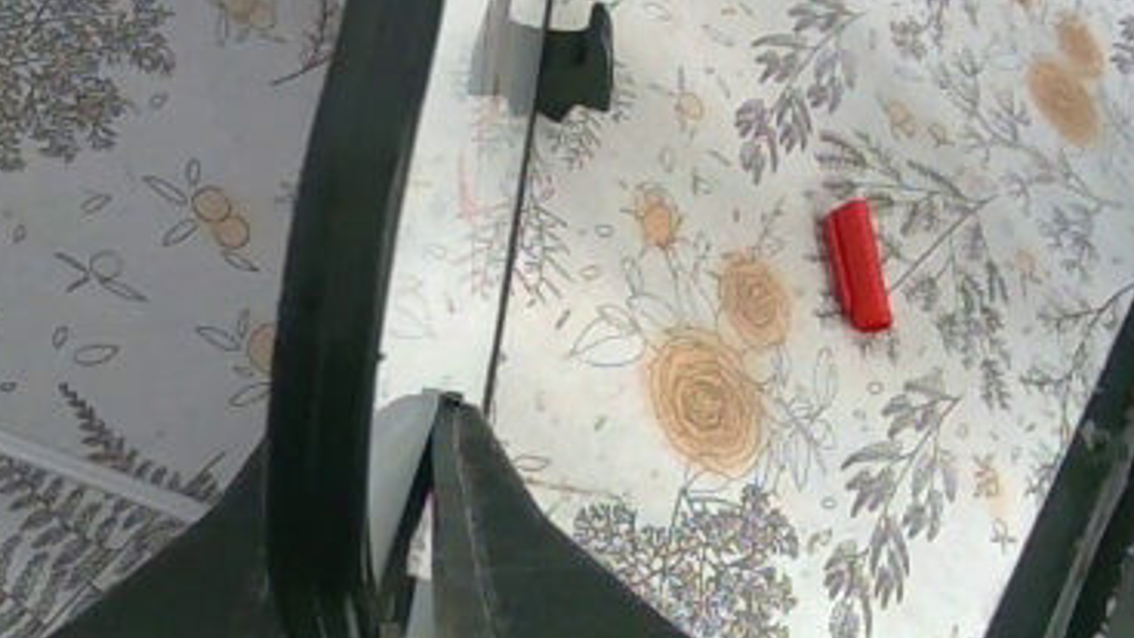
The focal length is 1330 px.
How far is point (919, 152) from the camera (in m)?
0.456
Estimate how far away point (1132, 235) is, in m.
0.504
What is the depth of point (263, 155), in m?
0.319
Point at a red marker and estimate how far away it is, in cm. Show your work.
Pixel: (845, 229)
Endpoints: (842, 207), (869, 330)
Size in the image = √((869 − 842)² + (330 − 207)²) = 126 px
Real size ≈ 3.9 cm
Distance from the camera = focal length × real size ÷ size in the image = 1330 × 3.9 ÷ 126 = 41.2 cm
